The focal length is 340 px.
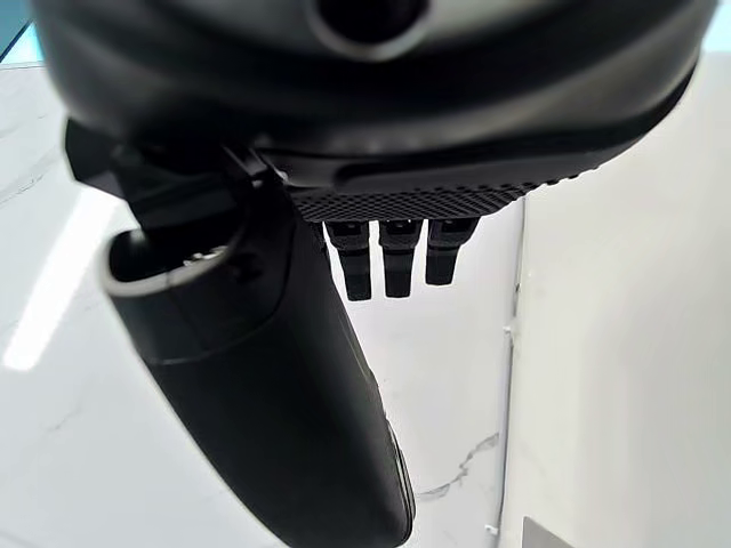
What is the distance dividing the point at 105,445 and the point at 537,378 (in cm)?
51.2

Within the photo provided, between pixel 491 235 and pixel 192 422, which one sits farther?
pixel 491 235

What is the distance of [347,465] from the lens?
0.077 metres

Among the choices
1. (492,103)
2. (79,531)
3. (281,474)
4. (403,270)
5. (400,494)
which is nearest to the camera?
(492,103)

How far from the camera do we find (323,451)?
2.85 inches

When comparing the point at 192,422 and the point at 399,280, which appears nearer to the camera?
the point at 192,422

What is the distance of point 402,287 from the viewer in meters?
0.194

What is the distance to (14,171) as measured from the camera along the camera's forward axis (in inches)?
21.64

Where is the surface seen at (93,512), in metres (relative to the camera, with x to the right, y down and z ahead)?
(-0.293, 0.244, 0.368)

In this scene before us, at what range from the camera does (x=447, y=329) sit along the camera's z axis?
18.45 inches

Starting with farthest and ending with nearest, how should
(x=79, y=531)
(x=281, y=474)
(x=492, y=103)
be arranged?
(x=79, y=531)
(x=281, y=474)
(x=492, y=103)

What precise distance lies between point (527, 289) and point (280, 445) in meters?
0.459

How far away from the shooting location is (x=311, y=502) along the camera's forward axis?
0.248ft

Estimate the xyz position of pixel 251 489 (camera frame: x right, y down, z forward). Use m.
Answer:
(-0.023, 0.042, 0.071)

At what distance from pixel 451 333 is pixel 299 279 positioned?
42.7cm

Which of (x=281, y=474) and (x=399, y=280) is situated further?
(x=399, y=280)

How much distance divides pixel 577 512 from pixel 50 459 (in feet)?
1.795

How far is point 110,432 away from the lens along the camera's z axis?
1.294 ft

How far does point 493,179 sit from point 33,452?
562 millimetres

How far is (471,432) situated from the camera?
42.3 cm

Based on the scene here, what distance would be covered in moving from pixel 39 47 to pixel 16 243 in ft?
2.157

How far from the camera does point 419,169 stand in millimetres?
56

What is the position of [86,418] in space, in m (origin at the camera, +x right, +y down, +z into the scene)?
(-0.325, 0.154, 0.400)
